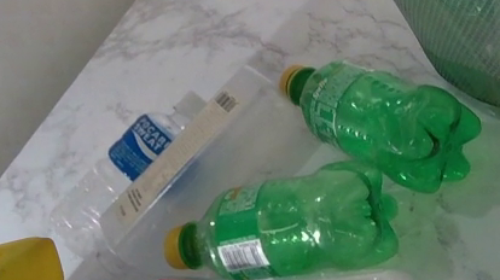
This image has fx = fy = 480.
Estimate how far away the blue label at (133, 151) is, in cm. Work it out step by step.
True size ≈ 4.7 cm
Edge pixels: (118, 168), (158, 126)
Size in pixels = √((158 − 118)² + (168 − 126)²) = 58 px
Distance = focal length × true size ÷ size in pixels = 480 × 4.7 ÷ 58 = 38.9 cm
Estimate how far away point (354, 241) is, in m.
0.26
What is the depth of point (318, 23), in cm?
46.8
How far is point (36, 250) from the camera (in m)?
0.09
